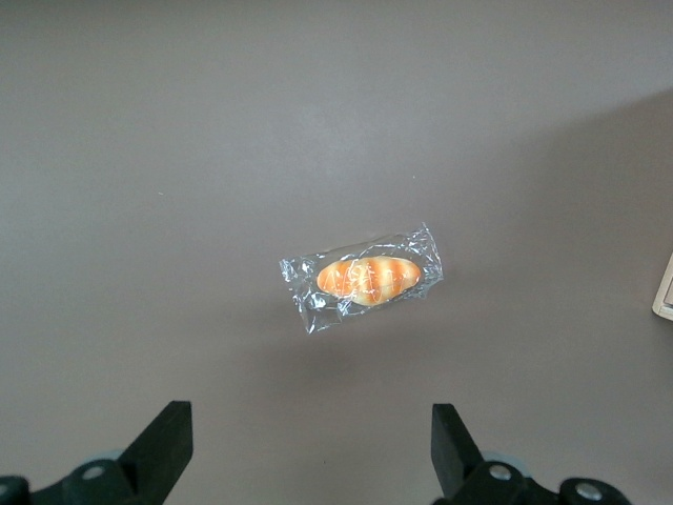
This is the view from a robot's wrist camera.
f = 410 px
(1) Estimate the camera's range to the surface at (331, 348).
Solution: About 21.4 inches.
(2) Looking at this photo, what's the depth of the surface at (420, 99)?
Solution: About 20.2 inches.
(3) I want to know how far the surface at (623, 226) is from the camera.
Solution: About 20.9 inches.
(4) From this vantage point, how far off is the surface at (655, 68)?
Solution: About 20.1 inches.
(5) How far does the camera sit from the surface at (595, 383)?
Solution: About 21.7 inches.
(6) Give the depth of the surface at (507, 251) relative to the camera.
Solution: About 21.0 inches.
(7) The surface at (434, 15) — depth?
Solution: About 19.7 inches.
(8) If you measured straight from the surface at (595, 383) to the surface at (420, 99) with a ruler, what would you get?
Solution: About 17.6 inches.
